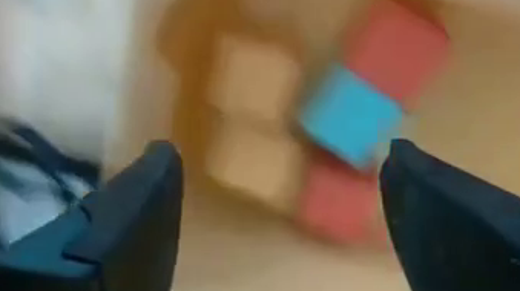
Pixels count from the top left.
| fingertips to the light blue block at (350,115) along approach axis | 8.4 cm. |
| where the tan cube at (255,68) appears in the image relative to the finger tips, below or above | Above. |
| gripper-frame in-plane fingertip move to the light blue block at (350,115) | Right by 3.6 cm / down by 2.6 cm. |
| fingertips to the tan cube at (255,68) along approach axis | 11.8 cm. |
